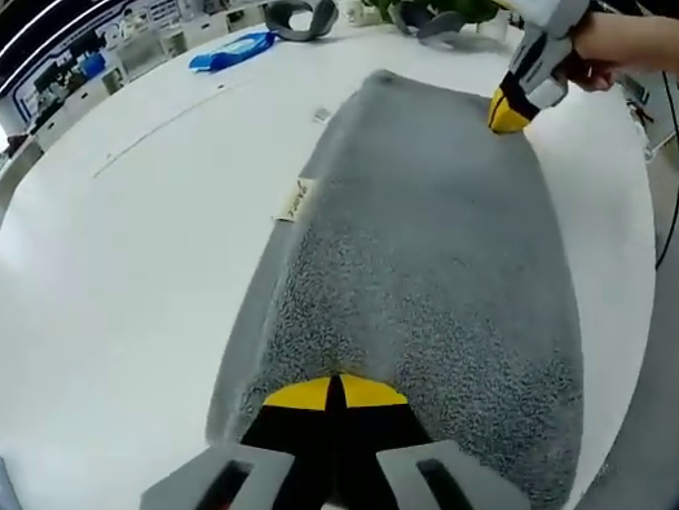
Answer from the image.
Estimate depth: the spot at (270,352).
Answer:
12.3 cm from the camera.
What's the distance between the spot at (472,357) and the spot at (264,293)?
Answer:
Roughly 11.3 cm.
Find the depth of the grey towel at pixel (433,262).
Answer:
I'd say 14.2 cm.
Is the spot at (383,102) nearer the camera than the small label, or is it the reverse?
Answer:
The small label is nearer.
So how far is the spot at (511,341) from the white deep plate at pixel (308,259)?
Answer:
I can't find the white deep plate in this picture.
